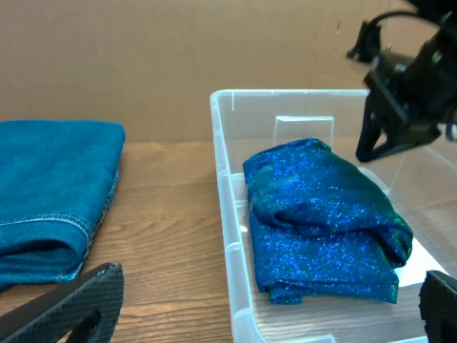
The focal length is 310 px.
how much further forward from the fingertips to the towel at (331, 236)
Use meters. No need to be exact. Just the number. 0.17
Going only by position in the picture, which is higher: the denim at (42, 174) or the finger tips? the denim at (42, 174)
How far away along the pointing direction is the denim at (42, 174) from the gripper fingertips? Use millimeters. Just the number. 254
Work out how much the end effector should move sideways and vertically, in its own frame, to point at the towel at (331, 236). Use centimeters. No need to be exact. 6 to the right; 11 down
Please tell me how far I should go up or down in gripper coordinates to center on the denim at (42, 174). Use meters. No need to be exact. 0.09 down
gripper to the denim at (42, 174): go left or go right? left
